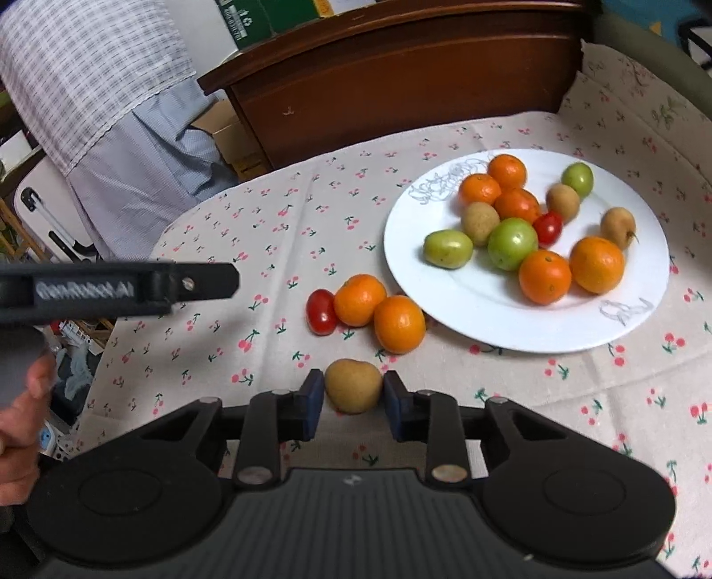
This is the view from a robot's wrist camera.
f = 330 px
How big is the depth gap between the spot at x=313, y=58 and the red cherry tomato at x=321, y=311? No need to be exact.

10 centimeters.

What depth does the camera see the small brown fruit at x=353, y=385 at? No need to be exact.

14 centimeters.

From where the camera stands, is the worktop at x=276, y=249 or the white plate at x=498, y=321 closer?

The white plate.

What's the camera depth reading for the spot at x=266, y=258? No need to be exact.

29 centimeters.

